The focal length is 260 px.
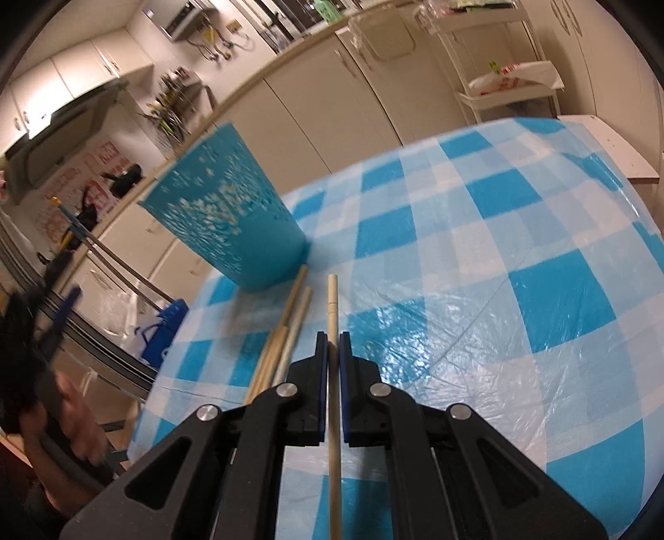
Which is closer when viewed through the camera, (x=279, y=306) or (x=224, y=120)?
(x=279, y=306)

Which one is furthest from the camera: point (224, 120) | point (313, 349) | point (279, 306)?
point (224, 120)

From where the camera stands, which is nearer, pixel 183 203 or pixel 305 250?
pixel 183 203

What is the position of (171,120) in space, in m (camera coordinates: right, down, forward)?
(-1.212, -1.179, 1.341)

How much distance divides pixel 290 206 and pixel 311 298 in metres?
0.218

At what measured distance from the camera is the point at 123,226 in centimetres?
89.7

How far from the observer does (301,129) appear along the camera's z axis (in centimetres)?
101.4

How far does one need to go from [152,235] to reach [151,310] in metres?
0.453

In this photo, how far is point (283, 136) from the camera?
3.447 ft

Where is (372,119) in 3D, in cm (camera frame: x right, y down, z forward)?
(16.1, -66.7, 91.3)

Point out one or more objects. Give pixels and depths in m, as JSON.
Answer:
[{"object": "single wooden chopstick", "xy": [332, 299], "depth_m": 0.149}, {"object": "table", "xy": [477, 258], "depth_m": 0.151}]

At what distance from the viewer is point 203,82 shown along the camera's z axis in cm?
124.0

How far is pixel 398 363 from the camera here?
13.9 cm

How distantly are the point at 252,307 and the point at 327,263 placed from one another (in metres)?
0.094

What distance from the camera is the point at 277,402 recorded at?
0.232ft

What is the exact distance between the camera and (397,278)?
182 millimetres

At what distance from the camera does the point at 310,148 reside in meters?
1.087

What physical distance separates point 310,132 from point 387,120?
35.0cm
